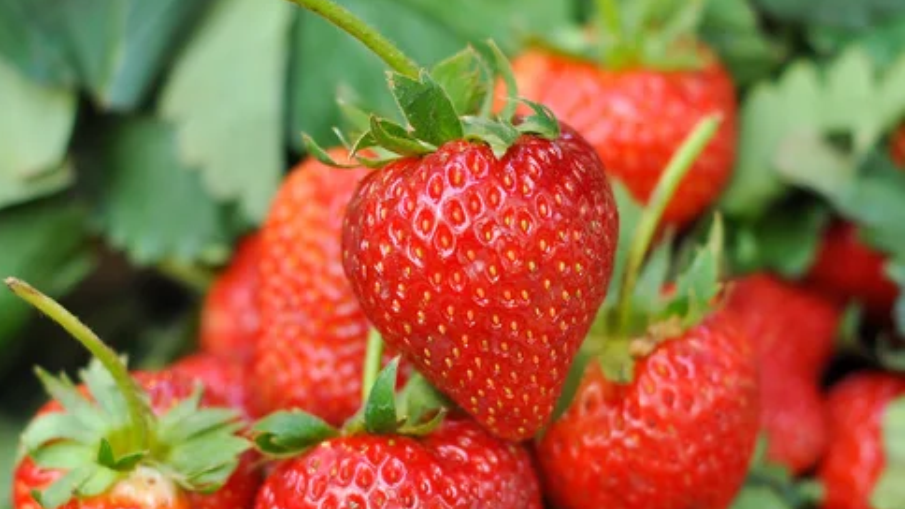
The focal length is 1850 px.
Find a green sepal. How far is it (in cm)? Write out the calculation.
Pixel: (290, 433)
Edge pixels: (253, 435), (337, 429)
Apparent span = sqrt((337 - 253)^2 + (435 - 429)^2) = 84 px
Physical span: about 1.1 cm
Depth = focal length * physical span / apparent span = 1850 * 1.1 / 84 = 24.2 cm
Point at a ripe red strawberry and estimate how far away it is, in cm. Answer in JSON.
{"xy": [129, 502], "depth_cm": 24.9}
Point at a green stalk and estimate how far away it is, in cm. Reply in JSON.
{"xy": [316, 8], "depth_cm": 23.4}
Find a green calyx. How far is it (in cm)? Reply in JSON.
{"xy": [414, 90], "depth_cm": 23.1}
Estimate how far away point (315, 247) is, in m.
0.27
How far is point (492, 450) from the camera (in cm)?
25.3
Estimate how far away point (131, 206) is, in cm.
33.8
